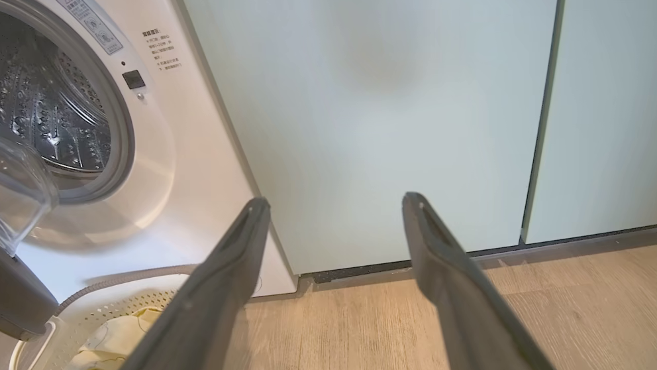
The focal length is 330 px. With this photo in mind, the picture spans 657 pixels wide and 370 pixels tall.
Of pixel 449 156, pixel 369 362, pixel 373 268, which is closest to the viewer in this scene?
pixel 449 156

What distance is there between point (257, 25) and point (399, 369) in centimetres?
53.2

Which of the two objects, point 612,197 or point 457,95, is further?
point 612,197

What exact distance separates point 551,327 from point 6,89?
913mm

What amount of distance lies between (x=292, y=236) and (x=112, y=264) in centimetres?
34.6

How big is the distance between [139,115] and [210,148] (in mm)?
104

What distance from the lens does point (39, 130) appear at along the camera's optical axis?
485 mm

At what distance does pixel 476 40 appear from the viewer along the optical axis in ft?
1.174

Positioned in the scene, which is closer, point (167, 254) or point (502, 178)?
point (502, 178)

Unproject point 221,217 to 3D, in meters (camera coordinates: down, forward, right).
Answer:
(0.051, 0.522, -0.170)

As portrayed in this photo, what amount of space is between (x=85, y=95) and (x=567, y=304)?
0.819 metres

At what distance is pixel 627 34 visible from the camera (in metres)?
0.348

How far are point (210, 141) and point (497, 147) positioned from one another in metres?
0.396

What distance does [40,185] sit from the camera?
516mm

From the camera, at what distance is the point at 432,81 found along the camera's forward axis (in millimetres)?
387

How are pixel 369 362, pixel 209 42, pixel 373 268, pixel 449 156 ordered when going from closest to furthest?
pixel 209 42 → pixel 449 156 → pixel 369 362 → pixel 373 268

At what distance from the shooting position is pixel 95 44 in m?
0.376

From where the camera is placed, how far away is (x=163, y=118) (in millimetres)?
432

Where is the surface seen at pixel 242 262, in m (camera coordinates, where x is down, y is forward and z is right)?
(0.019, 0.082, -0.021)

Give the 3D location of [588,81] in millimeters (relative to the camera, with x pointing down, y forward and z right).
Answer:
(-129, 385, 328)

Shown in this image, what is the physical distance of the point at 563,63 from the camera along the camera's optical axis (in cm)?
37.1

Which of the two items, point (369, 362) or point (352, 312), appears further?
point (352, 312)

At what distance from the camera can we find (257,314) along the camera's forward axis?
25.91 inches
